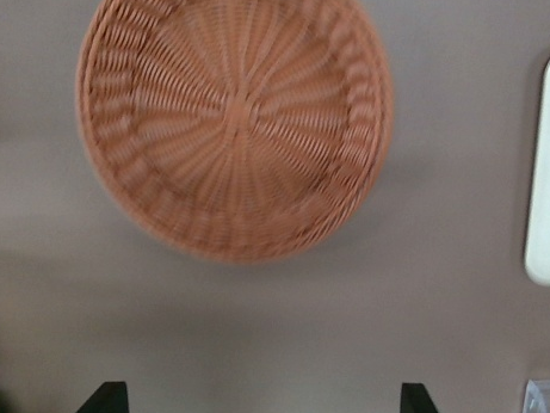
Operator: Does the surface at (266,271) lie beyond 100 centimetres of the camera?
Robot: Nope.
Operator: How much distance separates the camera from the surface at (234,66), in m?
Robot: From the viewpoint of this photo, the surface at (234,66) is 0.467 metres away.
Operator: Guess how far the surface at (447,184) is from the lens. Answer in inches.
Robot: The camera sees the surface at (447,184) at a depth of 19.8 inches.
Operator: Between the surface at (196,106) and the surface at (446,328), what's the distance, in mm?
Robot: From the surface at (196,106) to the surface at (446,328) it is 393 millimetres.
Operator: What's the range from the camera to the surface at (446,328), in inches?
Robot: The depth of the surface at (446,328) is 21.8 inches.
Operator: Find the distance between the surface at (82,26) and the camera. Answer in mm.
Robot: The surface at (82,26) has a depth from the camera of 477 millimetres.
